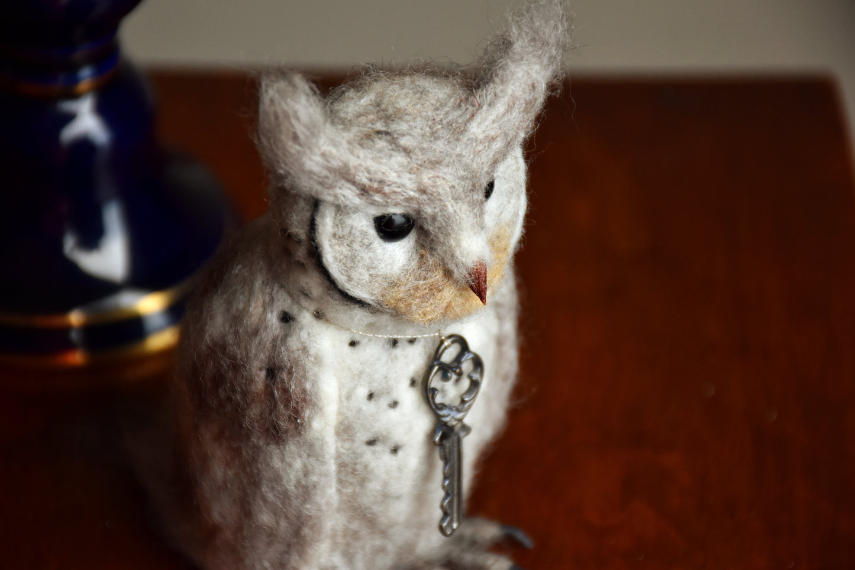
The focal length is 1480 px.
[request] How long is the skeleton key (centimetres)?
[reply] 4.1 centimetres
